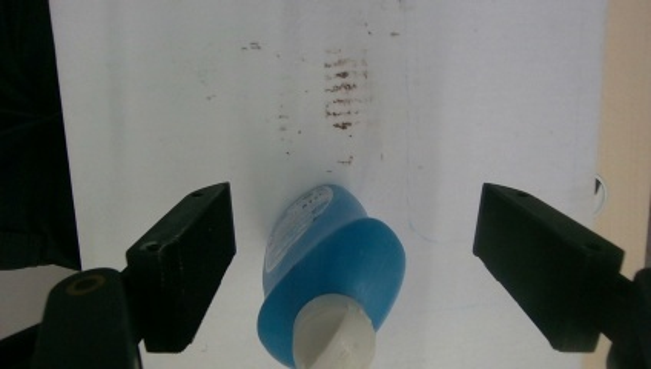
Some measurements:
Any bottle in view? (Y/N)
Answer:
Y
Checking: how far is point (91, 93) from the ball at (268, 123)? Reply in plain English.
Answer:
The camera can't see the ball from here.
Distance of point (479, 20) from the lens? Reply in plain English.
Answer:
It's roughly 12.2 in from the lens.
